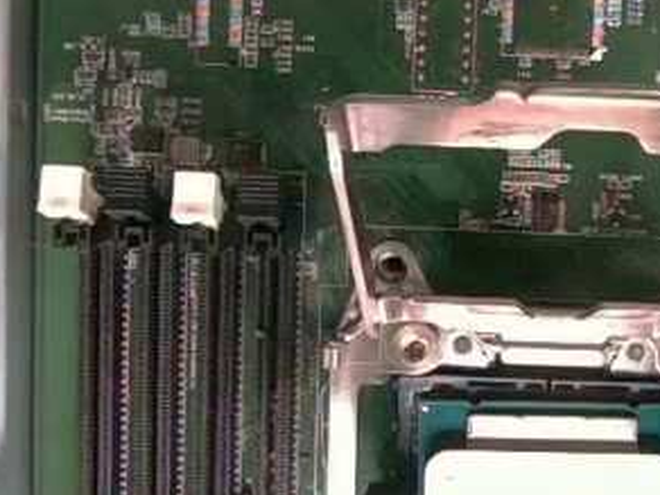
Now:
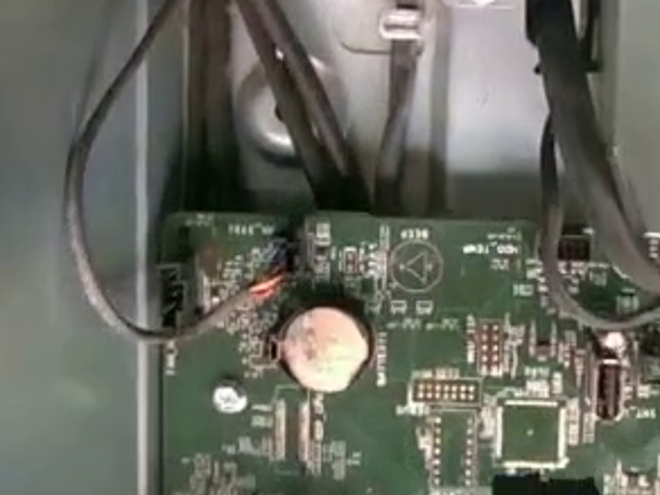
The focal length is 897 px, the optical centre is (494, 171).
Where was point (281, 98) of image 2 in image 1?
out of view
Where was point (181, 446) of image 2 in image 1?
[64, 25]
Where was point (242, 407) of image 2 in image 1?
out of view
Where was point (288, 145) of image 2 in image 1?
out of view
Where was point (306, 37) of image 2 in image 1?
out of view
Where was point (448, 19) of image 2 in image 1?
out of view
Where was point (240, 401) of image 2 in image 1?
out of view
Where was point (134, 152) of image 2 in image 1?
out of view
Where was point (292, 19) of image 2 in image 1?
out of view
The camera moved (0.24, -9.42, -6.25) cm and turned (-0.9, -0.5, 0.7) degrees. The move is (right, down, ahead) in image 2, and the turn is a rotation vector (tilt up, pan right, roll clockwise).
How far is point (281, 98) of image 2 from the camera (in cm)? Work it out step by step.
Match in image 1: out of view, so can't triangulate
Depth ~ 21.8 cm
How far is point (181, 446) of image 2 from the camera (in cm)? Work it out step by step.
Match in image 1: (64, 25)
Lens distortion: small
Without the rotation = (64, 25) rotated by (0.9, 0.5, -0.7) degrees = (71, 16)
Parallax in y = 16 - 446 = -430 px
Pixels from centre = 16 - 171 = -155 px
Depth = (focal length * move down - pixels from centre * move ahead) / parallax = (897 * (-9.42) - (-155) * (-6.25)) / (-430) = (-8449.74 - 968.75) / (-430) = -9418.49 / (-430) = 21.9 cm
